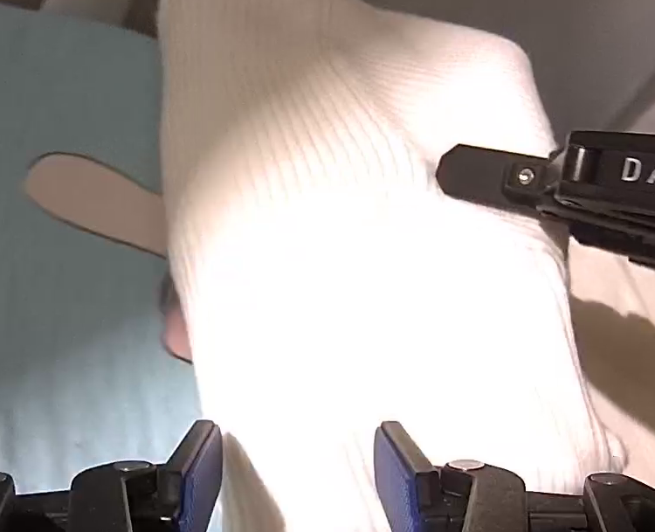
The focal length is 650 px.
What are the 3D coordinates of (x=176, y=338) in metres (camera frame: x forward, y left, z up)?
(0.229, 0.054, -0.026)

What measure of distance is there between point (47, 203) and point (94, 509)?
0.188 metres

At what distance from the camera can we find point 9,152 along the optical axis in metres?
0.250

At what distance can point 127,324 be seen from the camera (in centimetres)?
22.3

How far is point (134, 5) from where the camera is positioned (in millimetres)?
382

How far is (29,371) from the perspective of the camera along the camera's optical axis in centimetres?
19.4

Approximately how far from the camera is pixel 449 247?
0.601 feet

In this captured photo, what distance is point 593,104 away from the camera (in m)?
0.530

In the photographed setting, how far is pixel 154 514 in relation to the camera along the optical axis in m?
0.095

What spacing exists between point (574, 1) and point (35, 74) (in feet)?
1.246

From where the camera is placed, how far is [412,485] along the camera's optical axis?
0.103m

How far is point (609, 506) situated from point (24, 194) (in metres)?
0.235

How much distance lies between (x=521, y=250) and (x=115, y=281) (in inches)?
5.70

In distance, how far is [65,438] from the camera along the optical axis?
0.606ft

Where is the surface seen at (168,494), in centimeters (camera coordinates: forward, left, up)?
(9.9, 2.6, -3.7)

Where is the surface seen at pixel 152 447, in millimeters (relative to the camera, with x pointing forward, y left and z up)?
(196, 56, -58)
